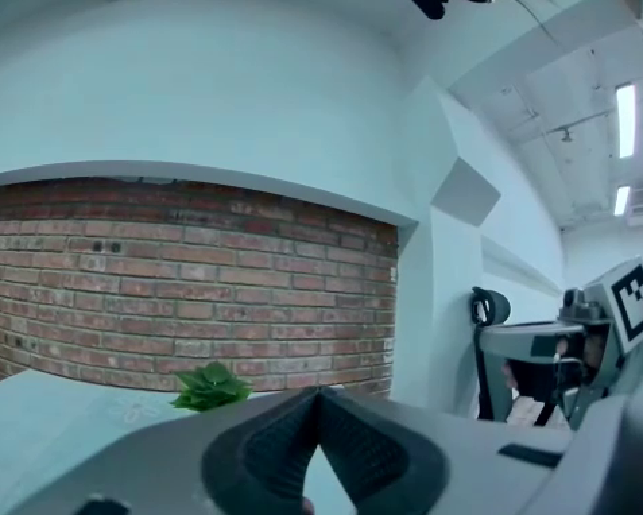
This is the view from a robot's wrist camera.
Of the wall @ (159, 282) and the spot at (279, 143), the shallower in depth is the wall @ (159, 282).
